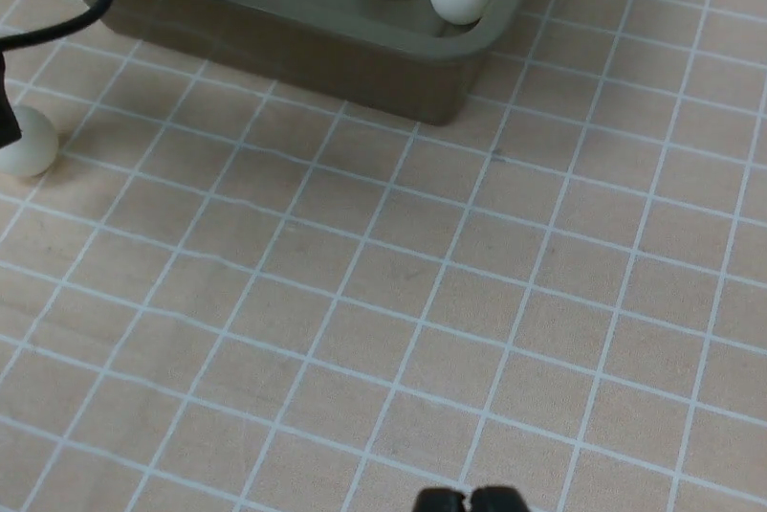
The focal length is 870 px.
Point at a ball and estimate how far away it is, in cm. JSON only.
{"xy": [26, 156], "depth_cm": 47.9}
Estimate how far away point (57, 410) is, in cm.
43.3
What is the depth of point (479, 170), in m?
0.500
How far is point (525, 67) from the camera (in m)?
0.538
